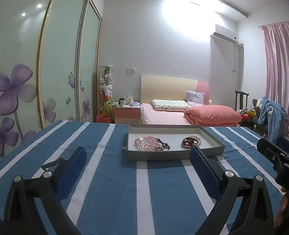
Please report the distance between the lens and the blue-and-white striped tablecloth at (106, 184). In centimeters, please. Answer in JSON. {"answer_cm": 24.0}
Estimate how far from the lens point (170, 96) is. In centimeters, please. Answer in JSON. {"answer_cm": 242.4}
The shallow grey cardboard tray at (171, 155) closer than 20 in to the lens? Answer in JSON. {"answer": true}
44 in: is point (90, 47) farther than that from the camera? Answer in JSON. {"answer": true}
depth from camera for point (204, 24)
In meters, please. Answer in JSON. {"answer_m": 2.078}
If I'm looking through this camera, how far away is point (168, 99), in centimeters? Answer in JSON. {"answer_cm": 243.5}
